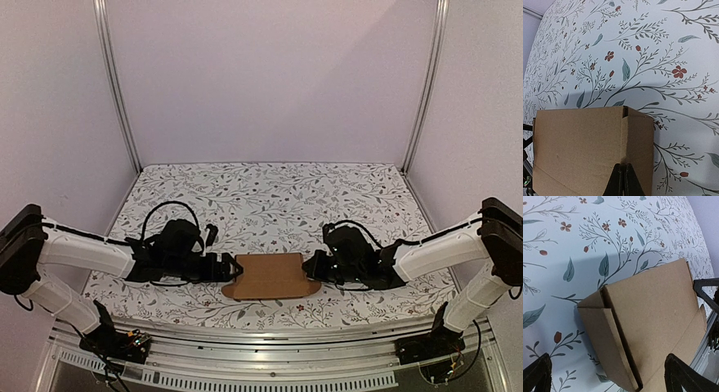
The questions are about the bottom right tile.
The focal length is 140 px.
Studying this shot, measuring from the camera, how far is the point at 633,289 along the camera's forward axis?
11.2 cm

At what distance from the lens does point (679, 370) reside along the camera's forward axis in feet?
0.245

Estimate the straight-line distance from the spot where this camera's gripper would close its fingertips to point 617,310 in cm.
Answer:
4.0

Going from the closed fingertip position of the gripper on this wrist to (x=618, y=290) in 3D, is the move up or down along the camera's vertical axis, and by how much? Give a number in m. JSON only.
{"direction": "up", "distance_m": 0.053}

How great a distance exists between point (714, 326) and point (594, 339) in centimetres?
50.2

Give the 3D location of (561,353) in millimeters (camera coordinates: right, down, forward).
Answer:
(-57, 59, 120)

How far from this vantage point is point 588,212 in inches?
6.24

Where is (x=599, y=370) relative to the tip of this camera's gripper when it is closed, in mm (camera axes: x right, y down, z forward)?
(-15, 37, 50)

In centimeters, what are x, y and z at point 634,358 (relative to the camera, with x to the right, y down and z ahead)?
(1.2, 5.0, 10.1)

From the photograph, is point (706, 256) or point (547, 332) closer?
point (547, 332)

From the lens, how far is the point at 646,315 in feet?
0.383

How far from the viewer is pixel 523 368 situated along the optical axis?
93 mm

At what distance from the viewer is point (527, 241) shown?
4.29 inches

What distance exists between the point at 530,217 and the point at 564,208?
0.045 m

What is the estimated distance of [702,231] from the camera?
1.882ft

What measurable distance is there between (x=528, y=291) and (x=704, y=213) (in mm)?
778

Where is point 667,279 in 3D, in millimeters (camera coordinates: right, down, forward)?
(54, -17, 154)

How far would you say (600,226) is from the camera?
0.168m

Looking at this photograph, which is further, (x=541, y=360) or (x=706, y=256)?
(x=706, y=256)

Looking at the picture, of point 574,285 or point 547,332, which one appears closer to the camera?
point 547,332

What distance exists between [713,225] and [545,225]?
0.722 meters

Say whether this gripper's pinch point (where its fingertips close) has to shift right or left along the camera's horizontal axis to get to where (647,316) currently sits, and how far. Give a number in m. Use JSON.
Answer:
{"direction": "right", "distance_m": 0.031}

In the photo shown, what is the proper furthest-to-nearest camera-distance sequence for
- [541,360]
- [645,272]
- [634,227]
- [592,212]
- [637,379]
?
[634,227], [592,212], [645,272], [637,379], [541,360]

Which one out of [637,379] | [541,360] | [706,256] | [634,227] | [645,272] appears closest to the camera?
[541,360]

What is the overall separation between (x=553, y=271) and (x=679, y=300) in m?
0.147

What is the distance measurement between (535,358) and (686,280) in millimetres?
216

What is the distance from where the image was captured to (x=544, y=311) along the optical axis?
115 millimetres
